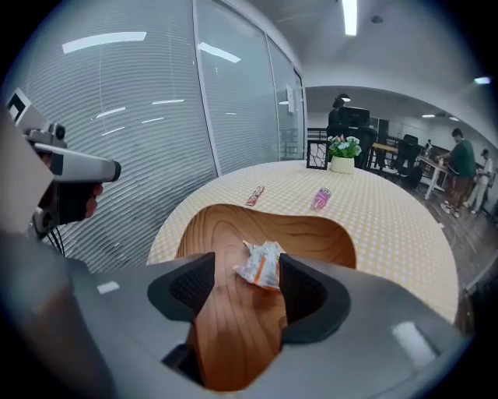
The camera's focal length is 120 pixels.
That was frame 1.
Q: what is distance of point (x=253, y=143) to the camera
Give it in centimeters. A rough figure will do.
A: 106 cm or so.
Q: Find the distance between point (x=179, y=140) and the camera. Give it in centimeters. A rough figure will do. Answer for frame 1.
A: Somewhere near 55 cm.
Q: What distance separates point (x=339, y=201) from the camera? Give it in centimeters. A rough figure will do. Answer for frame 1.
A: About 31 cm.
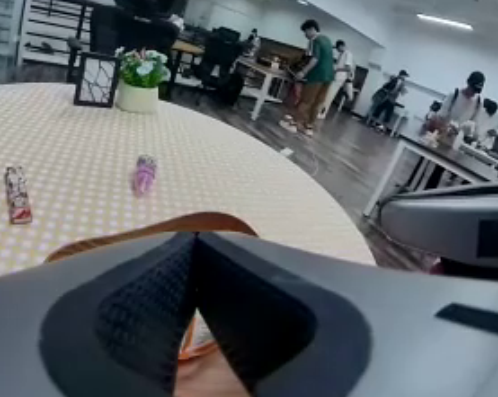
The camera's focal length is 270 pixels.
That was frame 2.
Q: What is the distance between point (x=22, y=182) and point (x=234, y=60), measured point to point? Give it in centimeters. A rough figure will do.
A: About 337 cm.
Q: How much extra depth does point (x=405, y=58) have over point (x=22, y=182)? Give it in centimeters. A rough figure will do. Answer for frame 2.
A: Just about 488 cm.
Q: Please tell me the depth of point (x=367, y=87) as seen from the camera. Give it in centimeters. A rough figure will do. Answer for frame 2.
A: The camera is 575 cm from point (x=367, y=87).
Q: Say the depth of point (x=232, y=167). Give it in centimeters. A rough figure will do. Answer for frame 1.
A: Roughly 90 cm.
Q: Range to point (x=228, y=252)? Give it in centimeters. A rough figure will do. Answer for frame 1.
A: It's about 20 cm away.
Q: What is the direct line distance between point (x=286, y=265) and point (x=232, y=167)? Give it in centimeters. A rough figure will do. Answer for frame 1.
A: About 88 cm, straight-line.
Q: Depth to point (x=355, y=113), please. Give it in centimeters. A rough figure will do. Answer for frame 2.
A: I'd say 617 cm.
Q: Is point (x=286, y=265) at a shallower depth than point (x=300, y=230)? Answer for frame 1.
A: Yes.
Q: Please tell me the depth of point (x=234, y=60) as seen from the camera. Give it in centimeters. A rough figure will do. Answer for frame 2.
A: Somewhere near 319 cm.
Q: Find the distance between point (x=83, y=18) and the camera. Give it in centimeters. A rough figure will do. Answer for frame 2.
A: Its depth is about 249 cm.
